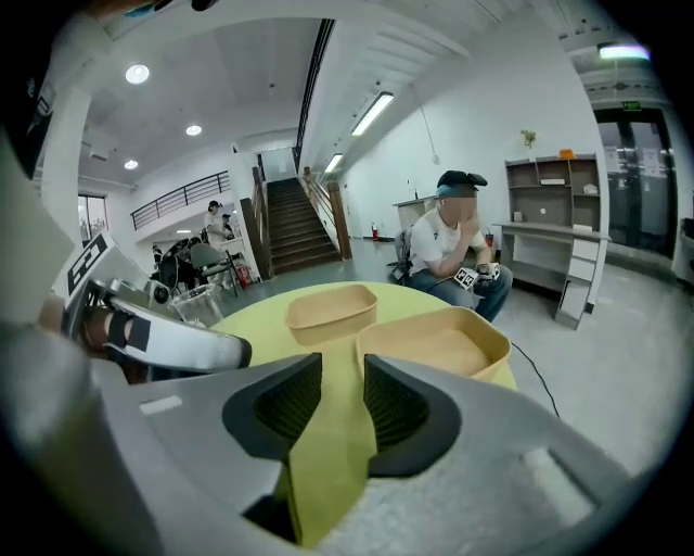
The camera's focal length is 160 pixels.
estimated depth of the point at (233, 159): 7 ft.
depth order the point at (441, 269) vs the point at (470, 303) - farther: The point at (441, 269).
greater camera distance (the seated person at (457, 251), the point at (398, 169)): The point at (398, 169).
